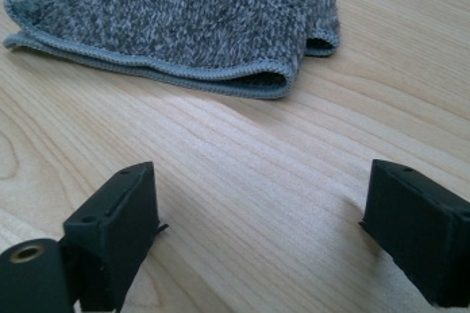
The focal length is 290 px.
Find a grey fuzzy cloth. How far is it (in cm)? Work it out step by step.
Location: (224, 45)
Edge pixels: (7, 47), (335, 47)
Apparent size = 335 - 7 = 328 px
Real size ≈ 16.0 cm
Distance = focal length · real size / apparent size = 290 · 16.0 / 328 = 14.1 cm
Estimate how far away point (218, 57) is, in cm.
13.1
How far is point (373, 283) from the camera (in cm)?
9.5
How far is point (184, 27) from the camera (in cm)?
13.8
